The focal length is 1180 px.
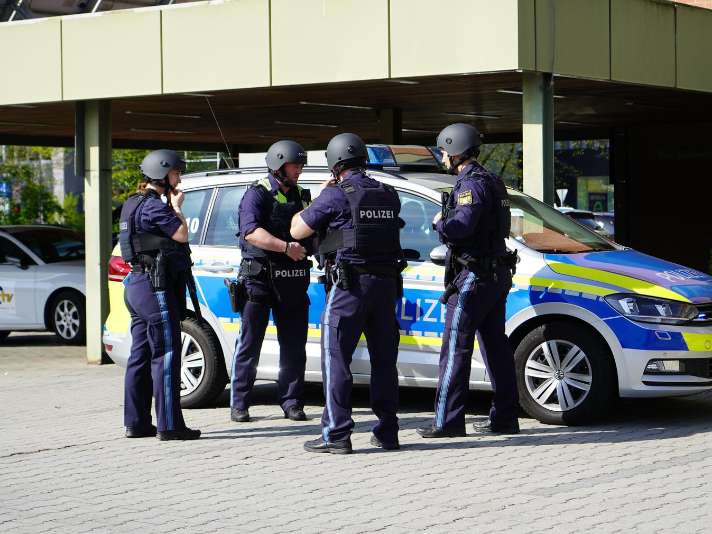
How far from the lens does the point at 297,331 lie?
8.49 m

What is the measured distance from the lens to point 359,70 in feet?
35.3

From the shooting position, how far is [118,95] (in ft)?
39.9

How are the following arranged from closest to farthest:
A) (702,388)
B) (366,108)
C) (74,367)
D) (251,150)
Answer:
1. (702,388)
2. (74,367)
3. (366,108)
4. (251,150)

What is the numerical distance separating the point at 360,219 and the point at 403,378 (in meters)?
1.73

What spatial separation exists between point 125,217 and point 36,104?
573 centimetres

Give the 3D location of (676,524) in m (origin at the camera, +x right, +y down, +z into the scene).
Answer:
(1.52, 1.22, 5.53)

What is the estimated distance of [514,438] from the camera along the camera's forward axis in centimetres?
788

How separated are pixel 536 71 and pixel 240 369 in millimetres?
3731

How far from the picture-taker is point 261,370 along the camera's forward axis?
9.17 metres

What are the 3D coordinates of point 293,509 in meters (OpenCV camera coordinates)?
(-0.32, 1.24, 6.03)

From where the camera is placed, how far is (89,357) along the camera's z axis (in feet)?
42.1

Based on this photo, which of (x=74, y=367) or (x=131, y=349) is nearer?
(x=131, y=349)

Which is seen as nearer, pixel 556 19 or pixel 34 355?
pixel 556 19

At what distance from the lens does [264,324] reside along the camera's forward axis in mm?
8497

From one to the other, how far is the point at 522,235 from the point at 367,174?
1.21m

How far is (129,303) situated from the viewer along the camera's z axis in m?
8.06

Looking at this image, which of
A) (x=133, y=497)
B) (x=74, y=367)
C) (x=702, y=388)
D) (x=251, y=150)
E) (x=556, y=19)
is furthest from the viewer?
(x=251, y=150)

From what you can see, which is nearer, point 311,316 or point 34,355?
point 311,316

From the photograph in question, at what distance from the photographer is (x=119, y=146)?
22.8m

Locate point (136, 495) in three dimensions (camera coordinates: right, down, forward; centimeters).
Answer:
(-119, 124, 646)

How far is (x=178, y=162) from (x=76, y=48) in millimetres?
4828

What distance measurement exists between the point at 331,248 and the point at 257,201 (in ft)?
3.44
